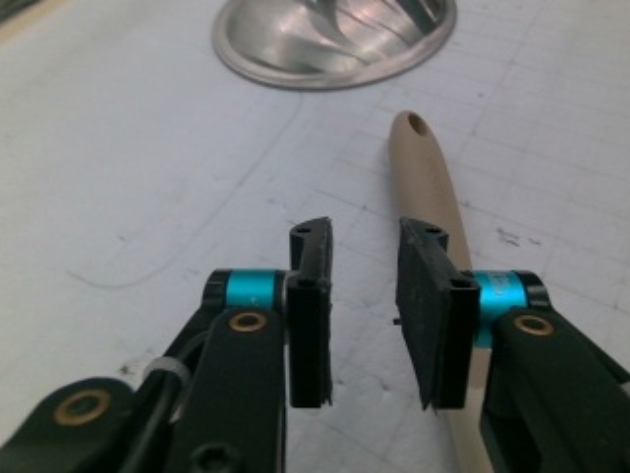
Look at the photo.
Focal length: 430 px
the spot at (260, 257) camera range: 7 inches
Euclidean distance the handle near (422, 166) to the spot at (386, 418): 4 inches
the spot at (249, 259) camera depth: 7 inches
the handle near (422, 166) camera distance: 7 inches
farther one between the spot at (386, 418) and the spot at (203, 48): The spot at (203, 48)
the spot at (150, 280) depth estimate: 7 inches
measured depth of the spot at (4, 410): 6 inches
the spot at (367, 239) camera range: 7 inches
